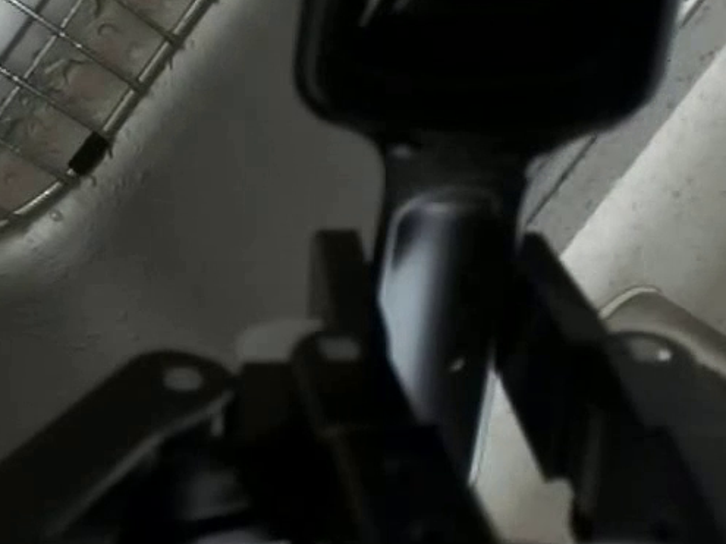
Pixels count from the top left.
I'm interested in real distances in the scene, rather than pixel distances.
Straight-line distance, the spot at (239, 406) to the spot at (577, 489)?
Answer: That's roughly 1.8 inches.
Work out which of the spot at (459, 153) and the spot at (294, 283) is closer to the camera.
Answer: Going with the spot at (459, 153).
What distance separates the spot at (239, 406) from the camera?
Answer: The camera is 4.9 inches from the spot at (239, 406).
Does the spot at (577, 489) or the spot at (635, 182) sit farther from the camera?
Answer: The spot at (635, 182) is the farther one.
